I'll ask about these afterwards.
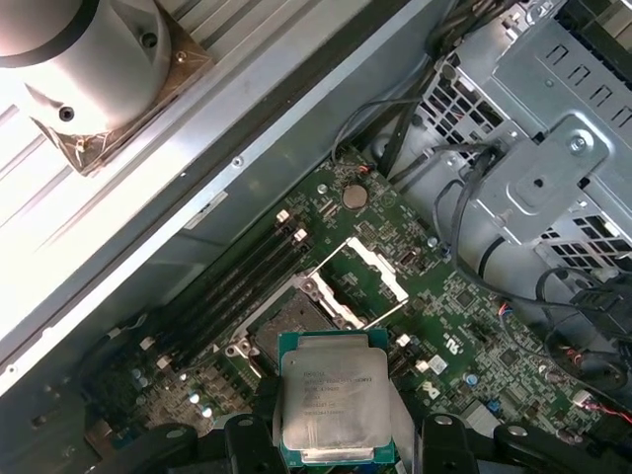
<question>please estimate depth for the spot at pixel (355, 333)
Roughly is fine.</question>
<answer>Roughly 17 centimetres.</answer>
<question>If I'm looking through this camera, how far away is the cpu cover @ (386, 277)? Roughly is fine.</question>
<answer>Roughly 32 centimetres.</answer>
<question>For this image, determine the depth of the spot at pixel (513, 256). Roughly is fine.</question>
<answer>Roughly 33 centimetres.</answer>
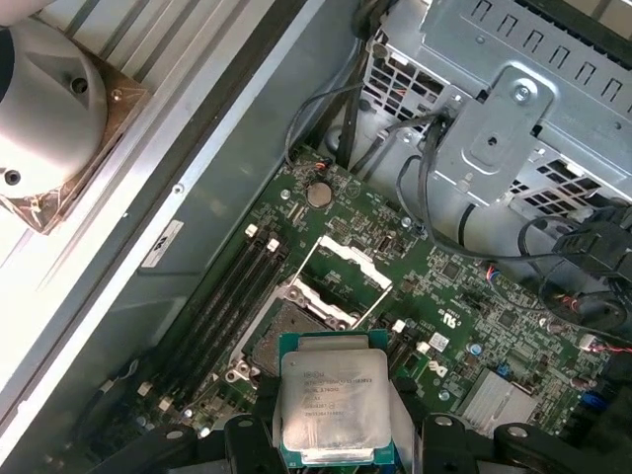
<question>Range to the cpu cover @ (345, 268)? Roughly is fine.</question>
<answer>Roughly 32 centimetres.</answer>
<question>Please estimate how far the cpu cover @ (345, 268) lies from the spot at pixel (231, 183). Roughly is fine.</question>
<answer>Roughly 12 centimetres.</answer>
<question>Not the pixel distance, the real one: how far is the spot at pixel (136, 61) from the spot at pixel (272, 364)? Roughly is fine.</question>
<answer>Roughly 30 centimetres.</answer>
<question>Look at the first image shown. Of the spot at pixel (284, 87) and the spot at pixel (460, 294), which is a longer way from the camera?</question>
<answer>The spot at pixel (460, 294).</answer>
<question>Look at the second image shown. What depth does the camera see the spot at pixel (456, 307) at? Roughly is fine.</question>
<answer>Roughly 31 centimetres.</answer>
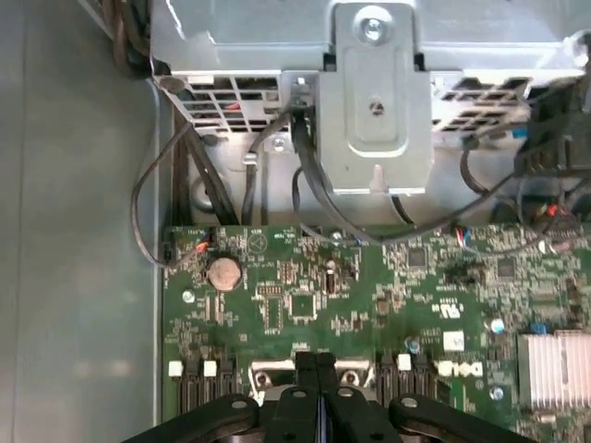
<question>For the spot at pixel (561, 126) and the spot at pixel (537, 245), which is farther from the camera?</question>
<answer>The spot at pixel (537, 245).</answer>
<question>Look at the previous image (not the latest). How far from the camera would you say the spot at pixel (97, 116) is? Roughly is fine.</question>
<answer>Roughly 33 centimetres.</answer>
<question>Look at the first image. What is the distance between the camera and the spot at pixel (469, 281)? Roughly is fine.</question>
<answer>Roughly 32 centimetres.</answer>
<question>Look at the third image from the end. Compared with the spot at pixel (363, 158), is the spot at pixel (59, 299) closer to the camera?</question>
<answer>Yep.</answer>
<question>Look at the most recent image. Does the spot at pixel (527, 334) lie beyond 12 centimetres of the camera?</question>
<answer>Yep.</answer>
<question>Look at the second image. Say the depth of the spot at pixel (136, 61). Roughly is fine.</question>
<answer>Roughly 36 centimetres.</answer>
